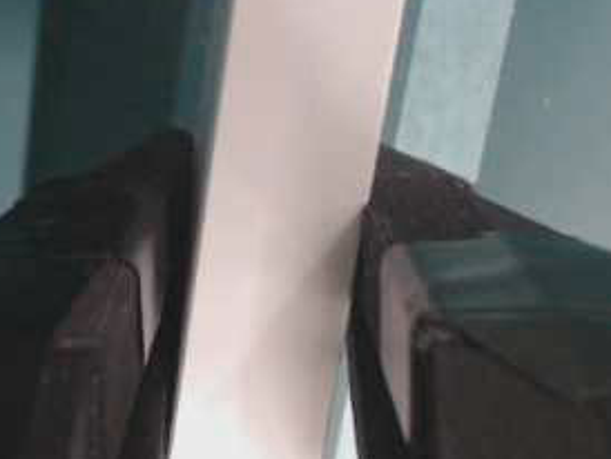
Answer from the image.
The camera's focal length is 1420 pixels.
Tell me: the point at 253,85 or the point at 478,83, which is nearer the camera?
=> The point at 253,85
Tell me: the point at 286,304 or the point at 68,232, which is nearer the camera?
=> The point at 68,232
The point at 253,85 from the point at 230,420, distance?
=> 33 mm
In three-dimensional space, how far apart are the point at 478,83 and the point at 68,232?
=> 83 mm
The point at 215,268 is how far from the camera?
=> 129 mm
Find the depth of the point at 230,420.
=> 135 mm
